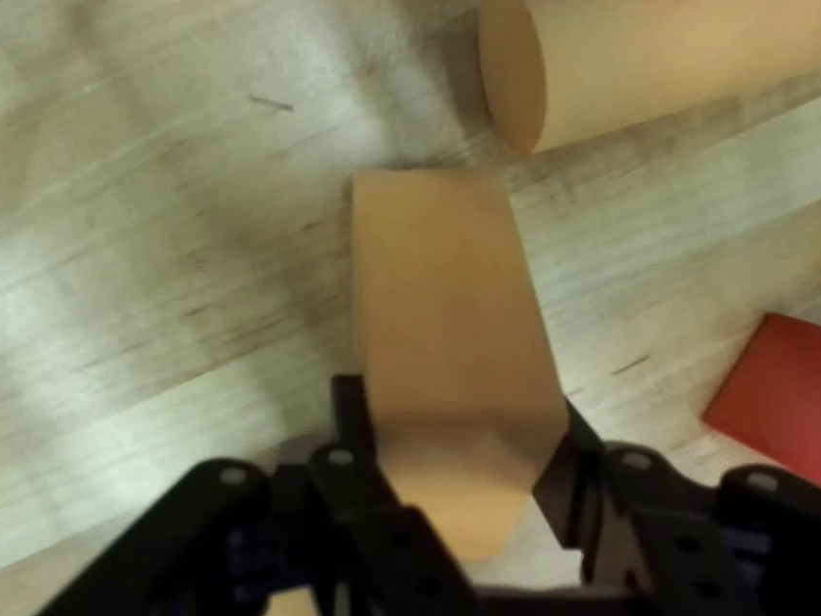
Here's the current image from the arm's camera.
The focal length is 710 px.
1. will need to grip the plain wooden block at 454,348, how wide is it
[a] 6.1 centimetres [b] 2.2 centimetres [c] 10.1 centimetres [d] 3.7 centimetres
[d] 3.7 centimetres
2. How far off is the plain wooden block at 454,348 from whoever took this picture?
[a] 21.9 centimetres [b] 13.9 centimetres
[b] 13.9 centimetres
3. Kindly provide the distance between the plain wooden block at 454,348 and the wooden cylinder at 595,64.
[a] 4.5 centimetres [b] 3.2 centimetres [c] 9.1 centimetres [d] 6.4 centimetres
[d] 6.4 centimetres
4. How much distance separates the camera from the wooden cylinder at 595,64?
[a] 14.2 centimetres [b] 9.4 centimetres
[a] 14.2 centimetres
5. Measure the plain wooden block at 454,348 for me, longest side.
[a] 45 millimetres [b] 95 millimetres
[b] 95 millimetres
